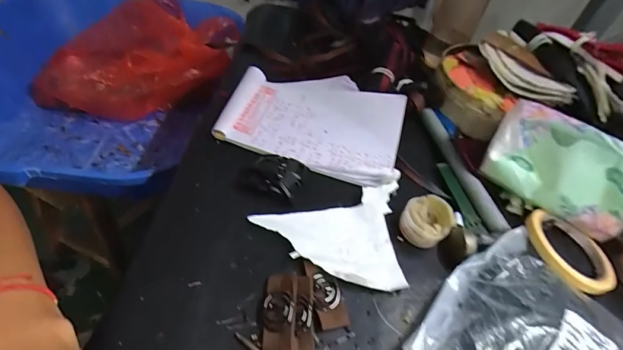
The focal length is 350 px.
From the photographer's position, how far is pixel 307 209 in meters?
0.36

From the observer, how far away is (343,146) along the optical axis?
430mm

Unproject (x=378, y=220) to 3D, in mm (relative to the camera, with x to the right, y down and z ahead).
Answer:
(70, 48, 368)

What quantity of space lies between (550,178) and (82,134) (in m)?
0.84

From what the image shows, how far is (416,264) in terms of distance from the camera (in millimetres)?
344

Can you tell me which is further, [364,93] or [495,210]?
[364,93]

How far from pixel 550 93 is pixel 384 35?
244 millimetres

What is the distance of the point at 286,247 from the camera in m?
0.33

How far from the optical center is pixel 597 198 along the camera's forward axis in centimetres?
36.6

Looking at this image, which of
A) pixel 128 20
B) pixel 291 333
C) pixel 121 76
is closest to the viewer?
pixel 291 333

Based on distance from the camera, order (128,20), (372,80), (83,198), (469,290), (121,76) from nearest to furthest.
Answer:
(469,290) < (372,80) < (83,198) < (121,76) < (128,20)

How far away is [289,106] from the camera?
46.2 centimetres

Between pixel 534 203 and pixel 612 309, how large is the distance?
118mm

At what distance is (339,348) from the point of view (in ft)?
0.94

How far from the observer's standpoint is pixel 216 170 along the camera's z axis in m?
0.39

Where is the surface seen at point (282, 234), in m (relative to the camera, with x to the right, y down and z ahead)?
(-0.028, 0.058, 0.340)

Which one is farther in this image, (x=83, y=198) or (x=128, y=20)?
(x=128, y=20)

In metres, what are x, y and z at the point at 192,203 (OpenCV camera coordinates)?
(-0.122, 0.030, 0.361)

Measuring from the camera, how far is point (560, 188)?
36.5 cm

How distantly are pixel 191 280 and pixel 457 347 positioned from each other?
0.22 metres

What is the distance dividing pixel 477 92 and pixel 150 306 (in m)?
0.46

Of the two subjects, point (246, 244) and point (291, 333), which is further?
point (246, 244)

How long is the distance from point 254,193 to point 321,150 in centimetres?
10.1
